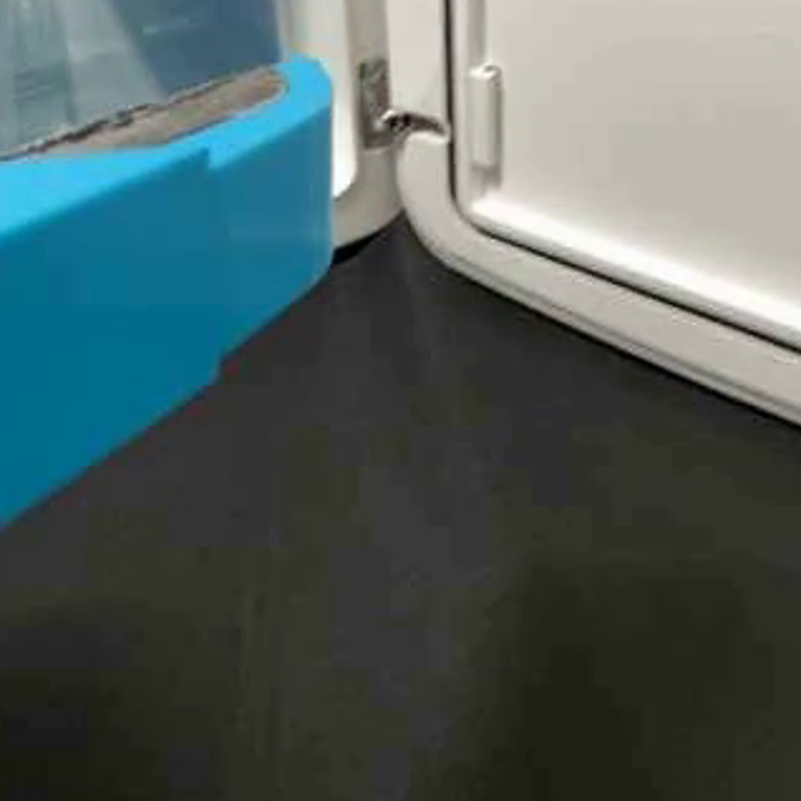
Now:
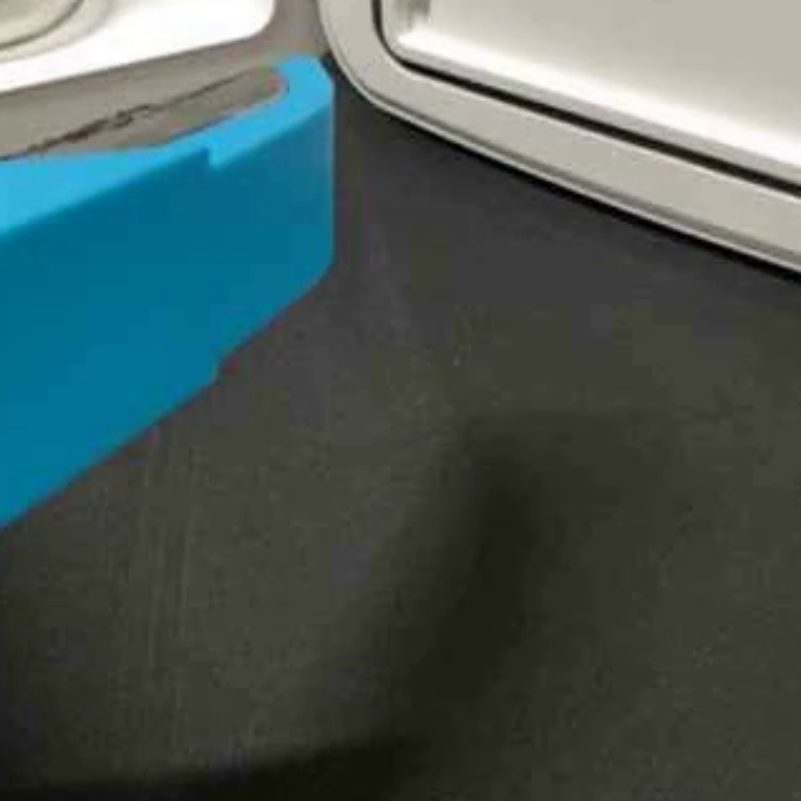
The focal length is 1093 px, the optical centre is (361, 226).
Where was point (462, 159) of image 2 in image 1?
[530, 318]
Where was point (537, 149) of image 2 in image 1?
[602, 315]
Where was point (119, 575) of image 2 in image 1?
[225, 727]
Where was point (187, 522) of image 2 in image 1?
[286, 677]
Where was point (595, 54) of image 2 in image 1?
[659, 233]
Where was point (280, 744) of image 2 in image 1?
out of view
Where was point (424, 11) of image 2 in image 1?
[496, 183]
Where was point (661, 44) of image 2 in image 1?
[721, 229]
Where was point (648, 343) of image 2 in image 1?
[714, 512]
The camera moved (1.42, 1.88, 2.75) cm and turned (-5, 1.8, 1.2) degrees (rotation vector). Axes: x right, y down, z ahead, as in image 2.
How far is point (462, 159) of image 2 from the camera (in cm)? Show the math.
Same point in image 1: (530, 318)
Lens distortion: small
Corrected for the turn = (530, 318) rotated by (5, -1.8, -1.2) degrees = (495, 219)
Parallax in y = 219 - 159 = 60 px
Pixels from centre = 219 - 226 = -7 px
Depth = (focal length · move down - pixels from centre · move ahead) / parallax = (1093 · 1.88 - (-7) · 2.75) / 60 = (2054.84 - (-19.25)) / 60 = 2074.09 / 60 = 34.6 cm
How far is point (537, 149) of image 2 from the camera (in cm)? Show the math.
Same point in image 1: (602, 315)
Lens distortion: small
Corrected for the turn = (602, 315) rotated by (5, -1.8, -1.2) degrees = (566, 215)
Parallax in y = 215 - 149 = 66 px
Pixels from centre = 215 - 226 = -11 px
Depth = (focal length · move down - pixels from centre · move ahead) / parallax = (1093 · 1.88 - (-11) · 2.75) / 66 = (2054.84 - (-30.25)) / 66 = 2085.09 / 66 = 31.6 cm
